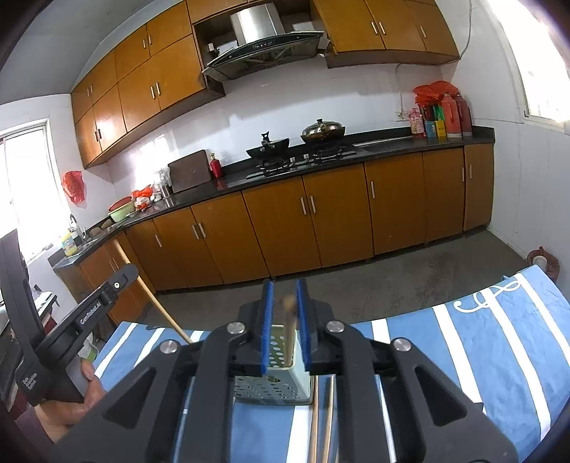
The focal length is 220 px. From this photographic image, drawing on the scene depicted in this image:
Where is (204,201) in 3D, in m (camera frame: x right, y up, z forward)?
(-0.521, 0.202, 1.361)

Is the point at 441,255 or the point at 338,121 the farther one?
the point at 338,121

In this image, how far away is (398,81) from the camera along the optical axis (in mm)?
1361

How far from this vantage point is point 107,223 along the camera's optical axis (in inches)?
68.46

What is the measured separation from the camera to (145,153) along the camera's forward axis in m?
1.794

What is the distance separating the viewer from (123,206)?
5.634 feet

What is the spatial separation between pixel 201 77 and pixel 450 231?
2.152 meters

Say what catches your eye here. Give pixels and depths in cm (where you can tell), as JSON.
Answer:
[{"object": "brown wooden stick", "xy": [289, 320]}, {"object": "bare concrete floor", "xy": [409, 278], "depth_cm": 123.3}]

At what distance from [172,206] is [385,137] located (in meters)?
1.775

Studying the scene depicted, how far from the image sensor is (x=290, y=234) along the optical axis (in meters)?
1.425

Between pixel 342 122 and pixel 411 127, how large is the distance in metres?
0.623

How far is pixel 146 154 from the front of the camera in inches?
70.82

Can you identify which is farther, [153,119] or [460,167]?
[153,119]

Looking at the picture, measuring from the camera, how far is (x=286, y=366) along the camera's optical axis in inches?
7.53

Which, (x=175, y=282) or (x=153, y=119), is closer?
(x=153, y=119)

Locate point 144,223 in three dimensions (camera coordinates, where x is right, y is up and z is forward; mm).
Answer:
(-1093, 69, 1463)

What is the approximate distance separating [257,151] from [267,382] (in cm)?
137.8

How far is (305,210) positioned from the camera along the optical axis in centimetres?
134.7
